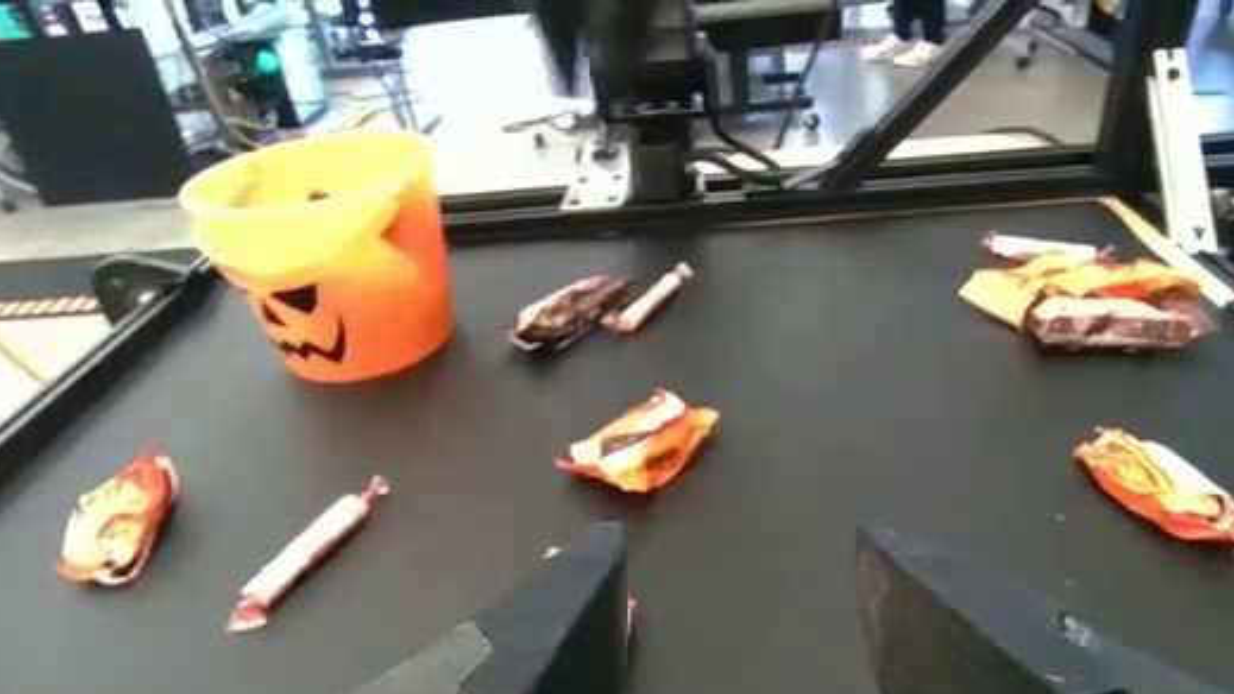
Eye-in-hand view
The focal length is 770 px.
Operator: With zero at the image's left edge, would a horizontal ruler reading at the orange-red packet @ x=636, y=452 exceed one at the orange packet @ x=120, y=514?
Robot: yes
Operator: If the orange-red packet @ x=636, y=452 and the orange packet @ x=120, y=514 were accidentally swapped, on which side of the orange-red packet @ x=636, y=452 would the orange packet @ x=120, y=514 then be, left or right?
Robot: right
